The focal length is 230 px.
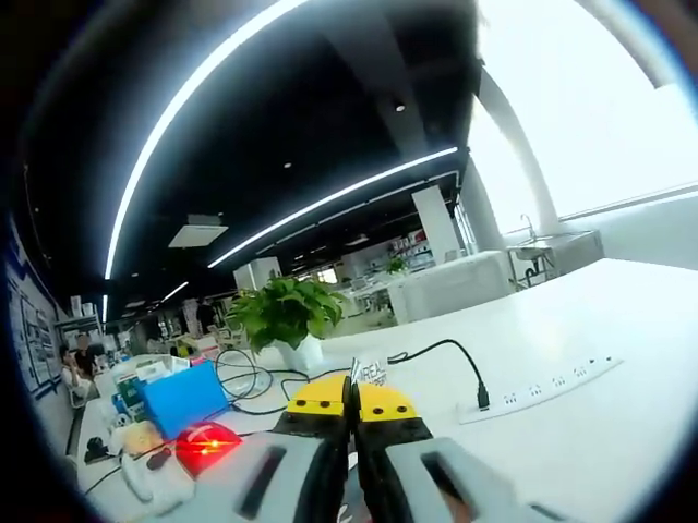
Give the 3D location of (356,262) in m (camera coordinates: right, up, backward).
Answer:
(-0.137, 0.149, -5.163)

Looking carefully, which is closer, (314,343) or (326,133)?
(314,343)

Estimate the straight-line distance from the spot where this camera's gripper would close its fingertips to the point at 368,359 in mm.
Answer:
541

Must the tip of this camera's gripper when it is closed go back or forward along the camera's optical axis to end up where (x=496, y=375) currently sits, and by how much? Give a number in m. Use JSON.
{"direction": "forward", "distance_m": 0.194}

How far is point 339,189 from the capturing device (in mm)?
3902

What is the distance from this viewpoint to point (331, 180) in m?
3.582

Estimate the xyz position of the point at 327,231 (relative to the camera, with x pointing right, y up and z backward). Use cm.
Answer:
(-79.1, 85.4, -522.1)

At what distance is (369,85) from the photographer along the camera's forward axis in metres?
1.821

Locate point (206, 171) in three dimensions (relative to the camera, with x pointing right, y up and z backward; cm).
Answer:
(-192.2, 120.2, -219.3)

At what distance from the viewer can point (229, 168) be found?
7.739 ft

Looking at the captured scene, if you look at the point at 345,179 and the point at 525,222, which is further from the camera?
the point at 345,179

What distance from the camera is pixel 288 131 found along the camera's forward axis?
217.7 cm

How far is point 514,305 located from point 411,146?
3.308 m

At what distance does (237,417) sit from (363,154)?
3.412 m

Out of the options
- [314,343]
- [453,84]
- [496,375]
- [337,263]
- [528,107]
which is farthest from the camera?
[337,263]

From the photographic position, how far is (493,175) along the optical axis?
2.807 metres

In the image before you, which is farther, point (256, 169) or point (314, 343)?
point (256, 169)

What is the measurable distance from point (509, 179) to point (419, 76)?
5.242 feet

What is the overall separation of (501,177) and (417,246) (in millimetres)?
2763

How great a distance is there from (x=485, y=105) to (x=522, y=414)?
9.727ft

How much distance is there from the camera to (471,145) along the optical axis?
3218 mm

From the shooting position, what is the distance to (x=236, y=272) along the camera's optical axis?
4.819 m

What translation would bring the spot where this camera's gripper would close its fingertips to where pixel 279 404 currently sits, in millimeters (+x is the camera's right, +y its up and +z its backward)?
(-206, -266, -324)

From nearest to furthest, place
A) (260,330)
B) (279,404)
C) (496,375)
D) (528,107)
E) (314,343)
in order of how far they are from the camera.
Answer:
(496,375) → (279,404) → (260,330) → (314,343) → (528,107)

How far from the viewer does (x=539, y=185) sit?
1.581 metres

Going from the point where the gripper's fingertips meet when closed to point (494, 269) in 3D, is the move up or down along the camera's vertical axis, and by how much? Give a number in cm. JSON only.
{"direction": "up", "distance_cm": 5.2}

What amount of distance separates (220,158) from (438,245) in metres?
4.452
